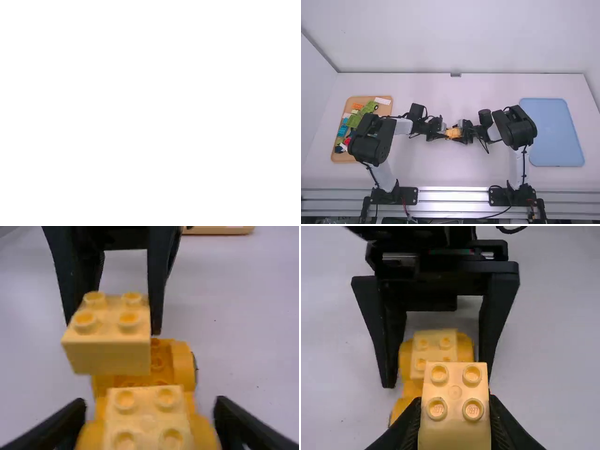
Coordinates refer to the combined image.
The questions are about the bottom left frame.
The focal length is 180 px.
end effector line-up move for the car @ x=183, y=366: right by 1.7 cm / up by 1.9 cm
